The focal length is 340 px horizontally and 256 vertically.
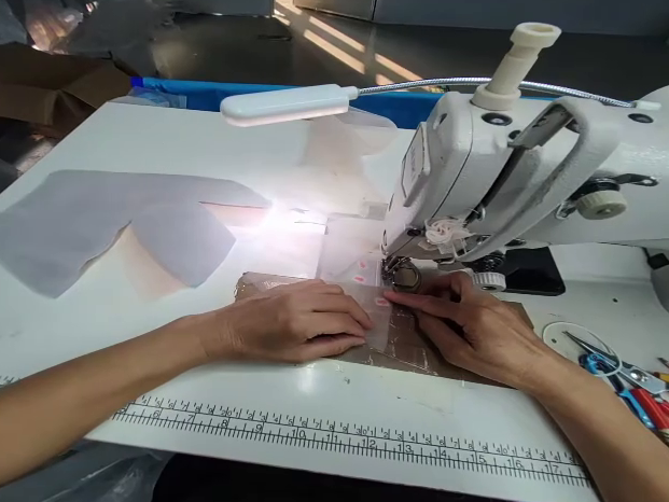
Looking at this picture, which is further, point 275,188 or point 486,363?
point 275,188

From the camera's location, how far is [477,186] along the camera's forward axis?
16.2 centimetres

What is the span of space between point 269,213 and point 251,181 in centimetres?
7.2

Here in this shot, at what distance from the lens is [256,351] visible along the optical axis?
9.58 inches

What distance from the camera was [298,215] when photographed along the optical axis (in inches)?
15.03

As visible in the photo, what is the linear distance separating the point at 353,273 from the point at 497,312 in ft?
0.428

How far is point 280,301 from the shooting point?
247mm

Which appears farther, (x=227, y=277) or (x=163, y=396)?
(x=227, y=277)

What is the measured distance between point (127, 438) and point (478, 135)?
0.331 m

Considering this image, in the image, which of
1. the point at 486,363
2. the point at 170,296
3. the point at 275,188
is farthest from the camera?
the point at 275,188

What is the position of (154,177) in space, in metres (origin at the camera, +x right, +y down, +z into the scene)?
(-0.226, -0.121, 0.401)

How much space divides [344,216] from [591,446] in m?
0.309

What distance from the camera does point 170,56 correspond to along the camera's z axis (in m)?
2.959

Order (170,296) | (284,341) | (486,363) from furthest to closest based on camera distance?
(170,296) > (486,363) > (284,341)

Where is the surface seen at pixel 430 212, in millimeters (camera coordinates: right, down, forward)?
(50, -27, 181)

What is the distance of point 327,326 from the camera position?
0.243 meters

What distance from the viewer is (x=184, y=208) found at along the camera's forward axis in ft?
1.217

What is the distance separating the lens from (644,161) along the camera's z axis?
15.1 centimetres

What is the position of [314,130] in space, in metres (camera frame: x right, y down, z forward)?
(-0.030, -0.229, 0.477)

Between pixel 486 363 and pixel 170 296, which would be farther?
pixel 170 296

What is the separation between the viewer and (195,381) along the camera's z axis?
26.1 cm

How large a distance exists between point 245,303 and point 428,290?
0.560ft

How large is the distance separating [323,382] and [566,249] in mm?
316
